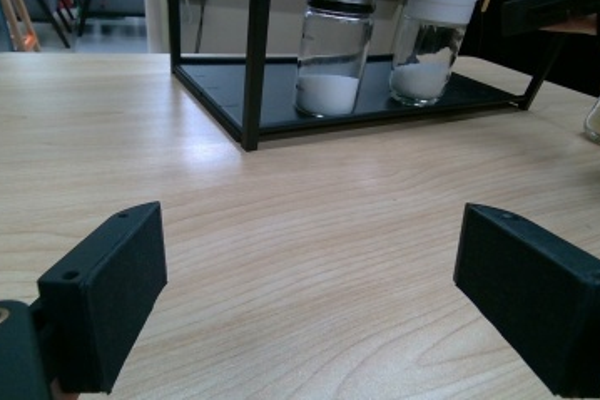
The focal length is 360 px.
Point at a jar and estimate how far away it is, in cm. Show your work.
Pixel: (338, 27)
Endpoints: (299, 51), (365, 60)
Size in the image = √((365 − 299)² + (60 − 51)²) = 67 px
Physical size ≈ 5.6 cm
Depth = focal length × physical size / size in the image = 360 × 5.6 / 67 = 30.1 cm
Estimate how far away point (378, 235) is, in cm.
21.2
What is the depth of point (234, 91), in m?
0.36
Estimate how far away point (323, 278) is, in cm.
17.9
